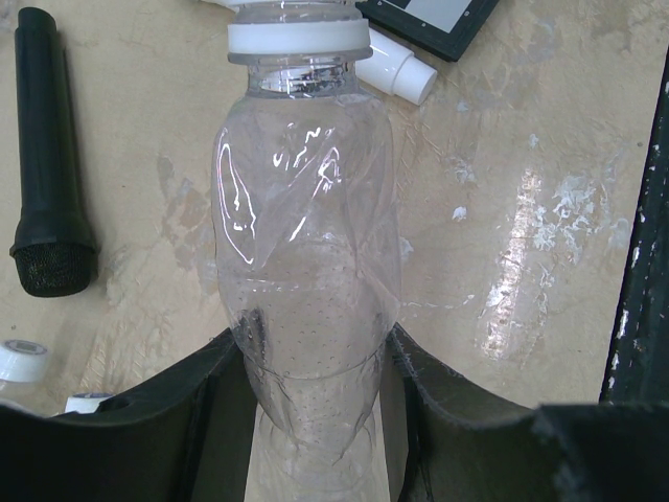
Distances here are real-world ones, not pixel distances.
Tell me the distance between the spot at pixel (226, 39) and the spot at pixel (78, 249). Answer in a sentence.
Answer: The spot at pixel (226, 39) and the spot at pixel (78, 249) are 0.195 metres apart.
How far away does the spot at pixel (226, 39) sit from the point where this was shot? Answer in a sentence.
Answer: The spot at pixel (226, 39) is at a depth of 0.320 metres.
Depth ordering question: the spot at pixel (351, 398) in front of the spot at pixel (478, 66) relative to the camera? (yes/no)
Answer: yes
Given 0.7 metres, is the spot at pixel (26, 169) nearer the camera than that? (yes/no)
Answer: yes
How far away from the viewer does the spot at pixel (78, 249) sit? Answer in a sentence.
Answer: From the viewpoint of this photo, the spot at pixel (78, 249) is 0.283 metres away.
Estimate depth: the spot at pixel (105, 409). Answer in a sentence.
Answer: The spot at pixel (105, 409) lies at roughly 0.070 metres from the camera.
So how far away from us is the spot at pixel (514, 332) in this picture? Answer in a sentence.
Answer: The estimated depth of the spot at pixel (514, 332) from the camera is 0.259 metres.
